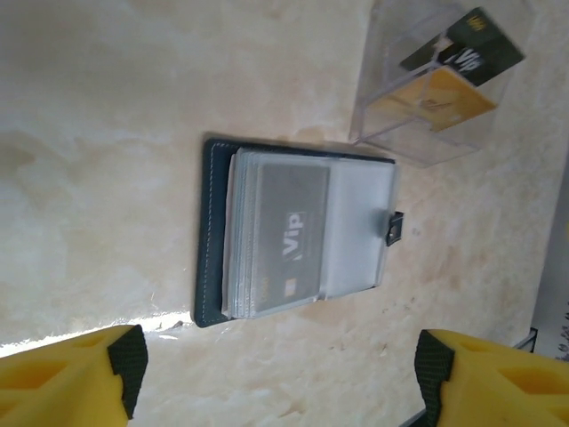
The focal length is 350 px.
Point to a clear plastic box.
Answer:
(427, 107)

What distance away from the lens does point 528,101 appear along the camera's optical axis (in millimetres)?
438

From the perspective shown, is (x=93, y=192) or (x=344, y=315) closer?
(x=93, y=192)

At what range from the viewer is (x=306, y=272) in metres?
0.225

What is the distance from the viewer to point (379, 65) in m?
0.249

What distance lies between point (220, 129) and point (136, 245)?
7.2 centimetres

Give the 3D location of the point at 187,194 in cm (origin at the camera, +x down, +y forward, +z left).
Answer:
(-1.1, 17.9, 4.7)

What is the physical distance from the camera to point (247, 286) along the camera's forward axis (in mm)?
198

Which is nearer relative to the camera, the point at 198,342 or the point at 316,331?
the point at 198,342

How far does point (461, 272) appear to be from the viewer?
0.403 m

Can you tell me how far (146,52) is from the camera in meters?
0.156

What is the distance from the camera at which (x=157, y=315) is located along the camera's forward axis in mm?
181

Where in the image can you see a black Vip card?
[470, 49]

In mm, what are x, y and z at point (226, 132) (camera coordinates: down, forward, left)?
(-45, 187, 28)

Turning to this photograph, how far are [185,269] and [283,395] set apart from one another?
0.431 feet

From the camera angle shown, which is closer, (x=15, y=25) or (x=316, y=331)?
(x=15, y=25)

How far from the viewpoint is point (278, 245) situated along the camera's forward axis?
0.206 metres

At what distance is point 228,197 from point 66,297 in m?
0.088

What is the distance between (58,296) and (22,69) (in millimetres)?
92
